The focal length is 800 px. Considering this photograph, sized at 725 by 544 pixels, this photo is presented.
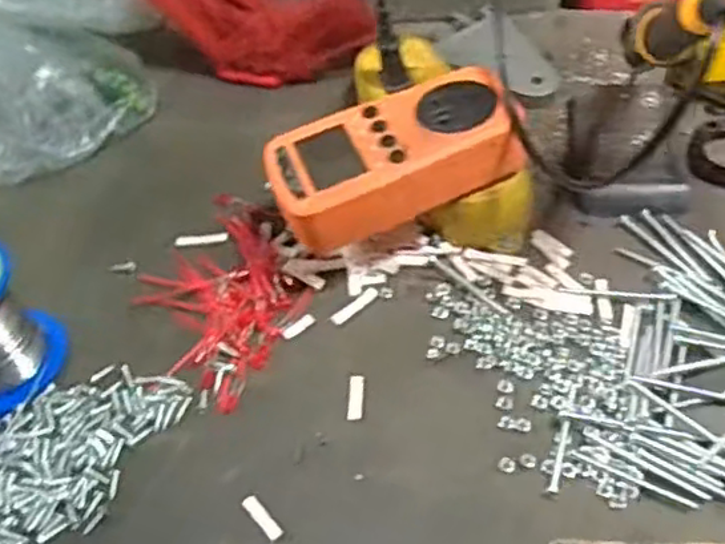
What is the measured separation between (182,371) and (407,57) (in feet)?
0.780

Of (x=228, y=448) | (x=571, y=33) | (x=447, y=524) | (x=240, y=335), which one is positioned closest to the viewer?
(x=447, y=524)

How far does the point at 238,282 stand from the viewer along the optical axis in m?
0.440

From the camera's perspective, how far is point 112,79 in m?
0.529

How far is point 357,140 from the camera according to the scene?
16.04 inches

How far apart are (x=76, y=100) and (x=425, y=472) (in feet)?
1.135

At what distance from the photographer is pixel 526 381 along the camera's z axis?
376 mm

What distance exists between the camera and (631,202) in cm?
44.3

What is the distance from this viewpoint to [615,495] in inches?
13.17

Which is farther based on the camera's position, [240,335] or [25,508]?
[240,335]

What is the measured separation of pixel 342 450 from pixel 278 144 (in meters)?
0.160

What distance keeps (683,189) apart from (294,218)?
0.219 meters

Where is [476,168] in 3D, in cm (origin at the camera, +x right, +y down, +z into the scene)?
(5.7, -5.1, 39.7)

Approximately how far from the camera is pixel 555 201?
1.476ft

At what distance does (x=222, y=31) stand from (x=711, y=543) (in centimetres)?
43.7

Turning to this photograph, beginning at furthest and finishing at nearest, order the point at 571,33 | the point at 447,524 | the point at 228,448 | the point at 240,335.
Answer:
1. the point at 571,33
2. the point at 240,335
3. the point at 228,448
4. the point at 447,524

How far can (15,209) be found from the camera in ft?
1.652

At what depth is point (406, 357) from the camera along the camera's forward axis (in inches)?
15.50

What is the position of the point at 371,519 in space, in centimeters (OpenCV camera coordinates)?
(0.4, 10.7, 34.3)

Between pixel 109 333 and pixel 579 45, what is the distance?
365 mm

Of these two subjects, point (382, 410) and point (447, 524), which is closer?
point (447, 524)

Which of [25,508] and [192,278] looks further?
[192,278]

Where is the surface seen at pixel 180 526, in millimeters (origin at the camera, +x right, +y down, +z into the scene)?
(-79, 111, 349)
